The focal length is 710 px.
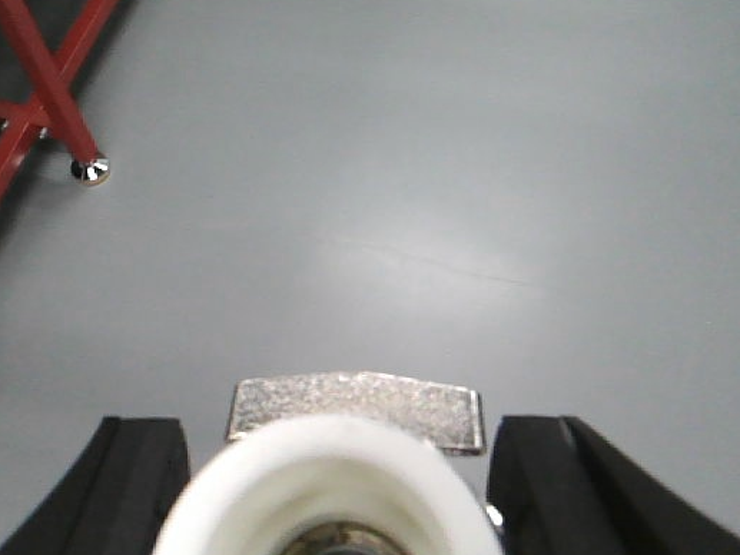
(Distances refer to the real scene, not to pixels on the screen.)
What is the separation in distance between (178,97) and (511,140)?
0.723m

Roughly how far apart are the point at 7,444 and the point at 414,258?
2.568ft

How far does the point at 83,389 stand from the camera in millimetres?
1216

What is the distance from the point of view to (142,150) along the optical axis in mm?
1462

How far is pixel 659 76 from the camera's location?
5.240 feet

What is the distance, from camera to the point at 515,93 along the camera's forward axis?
1.565 m

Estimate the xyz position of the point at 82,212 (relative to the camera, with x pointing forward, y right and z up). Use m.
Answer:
(1.384, -0.569, 0.129)

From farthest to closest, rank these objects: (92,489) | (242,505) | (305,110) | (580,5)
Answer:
(580,5) > (305,110) > (242,505) > (92,489)

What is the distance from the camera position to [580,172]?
1470mm

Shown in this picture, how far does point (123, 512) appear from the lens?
123 millimetres

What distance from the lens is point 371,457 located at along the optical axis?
0.200 m

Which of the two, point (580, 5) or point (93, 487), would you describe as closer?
point (93, 487)

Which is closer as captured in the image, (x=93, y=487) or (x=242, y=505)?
(x=93, y=487)

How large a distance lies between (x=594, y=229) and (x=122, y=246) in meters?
0.915

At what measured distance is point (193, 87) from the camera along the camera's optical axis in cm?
154.9

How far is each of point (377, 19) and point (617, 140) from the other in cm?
61.2

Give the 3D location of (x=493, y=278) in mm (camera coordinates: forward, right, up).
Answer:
(1348, 231, -1)

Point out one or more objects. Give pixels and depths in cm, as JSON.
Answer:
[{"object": "white valve", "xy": [332, 514], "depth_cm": 18.7}]
